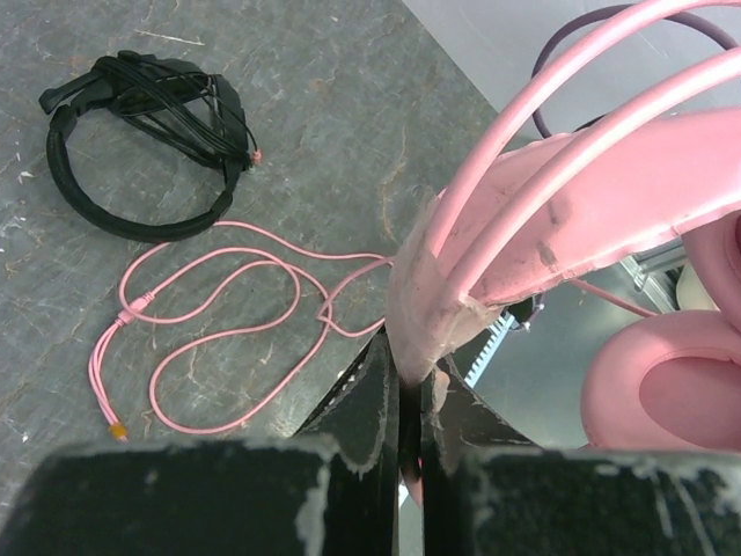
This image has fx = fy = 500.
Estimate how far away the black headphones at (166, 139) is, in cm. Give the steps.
True span ≈ 17.0 cm
Endpoints: (56, 181), (243, 110)
Span in the image = √((243 − 56)² + (181 − 110)²) = 200 px
Distance = focal length × true span / span in the image = 500 × 17.0 / 200 = 42.5 cm
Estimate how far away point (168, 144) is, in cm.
50.5
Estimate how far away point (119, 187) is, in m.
0.47
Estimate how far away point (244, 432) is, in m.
0.46
